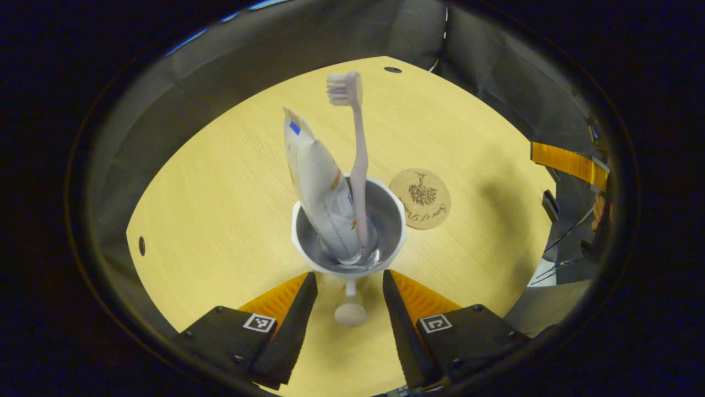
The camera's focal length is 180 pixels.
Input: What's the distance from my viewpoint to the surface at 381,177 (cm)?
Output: around 25.0 cm
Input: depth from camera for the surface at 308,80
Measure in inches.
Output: around 13.7 in
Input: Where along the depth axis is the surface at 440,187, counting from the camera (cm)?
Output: around 24.4 cm
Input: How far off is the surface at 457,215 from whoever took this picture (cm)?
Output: around 23.4 cm
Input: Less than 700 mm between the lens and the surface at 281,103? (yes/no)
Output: yes
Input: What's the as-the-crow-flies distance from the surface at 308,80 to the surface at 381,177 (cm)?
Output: around 37.4 cm
